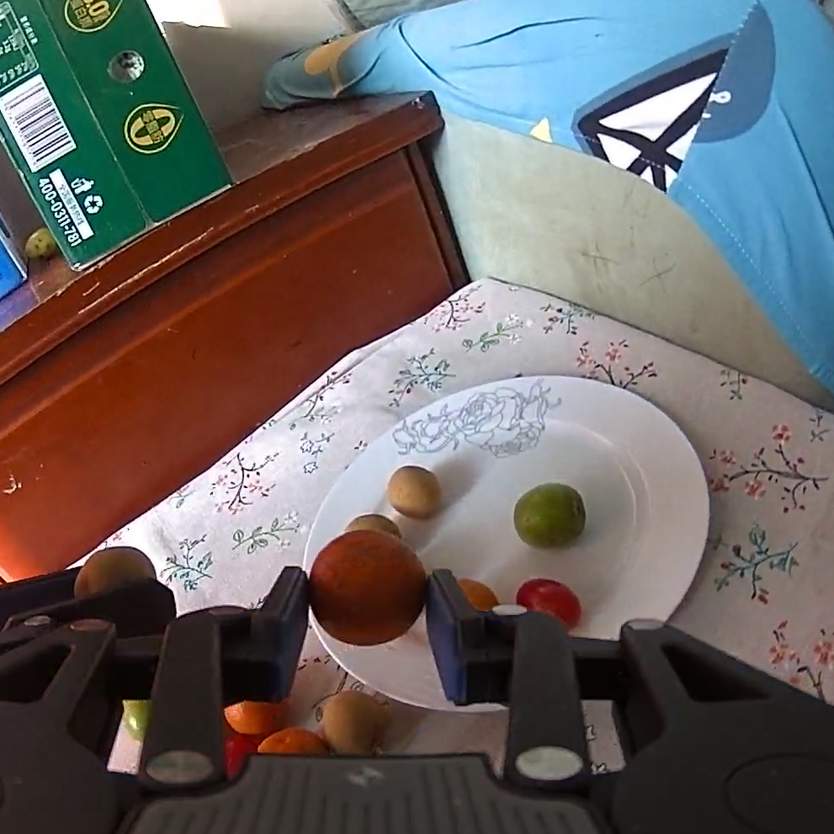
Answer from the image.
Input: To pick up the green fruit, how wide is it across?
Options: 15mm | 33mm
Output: 33mm
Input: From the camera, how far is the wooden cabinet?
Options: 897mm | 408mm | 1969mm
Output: 408mm
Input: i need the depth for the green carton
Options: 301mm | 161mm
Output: 301mm
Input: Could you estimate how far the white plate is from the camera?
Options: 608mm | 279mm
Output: 279mm
